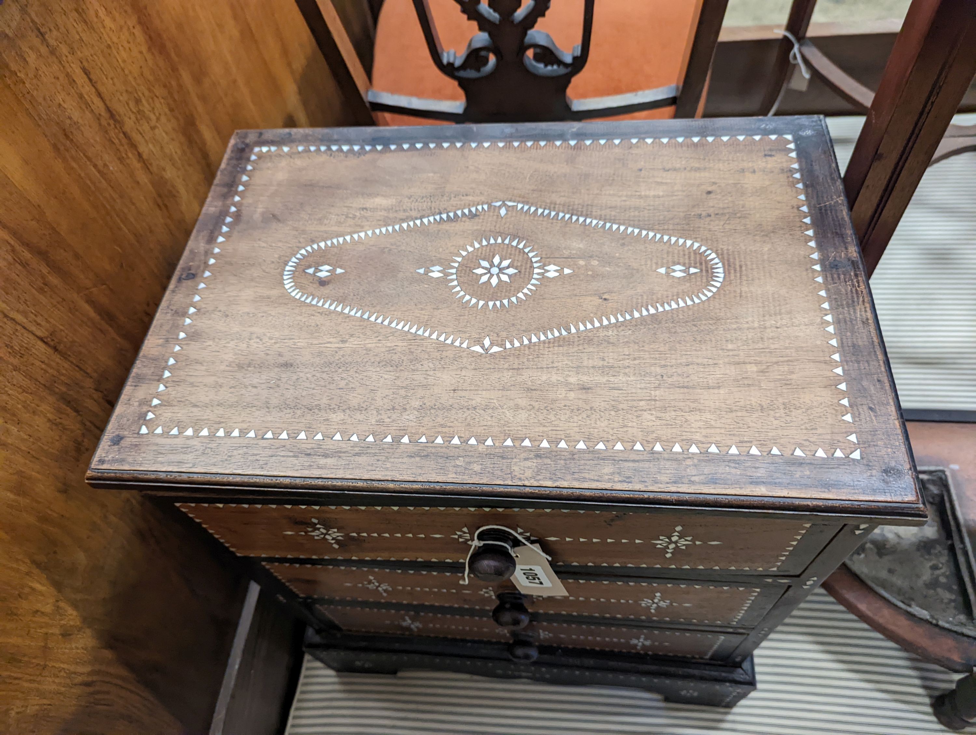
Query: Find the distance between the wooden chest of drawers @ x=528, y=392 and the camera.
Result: 518 millimetres
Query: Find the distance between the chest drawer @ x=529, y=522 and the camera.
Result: 528 millimetres
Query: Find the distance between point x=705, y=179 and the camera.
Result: 601 millimetres
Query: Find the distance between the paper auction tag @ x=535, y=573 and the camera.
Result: 569 millimetres
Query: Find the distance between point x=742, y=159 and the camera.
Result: 606 millimetres
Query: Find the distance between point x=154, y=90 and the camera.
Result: 629 millimetres
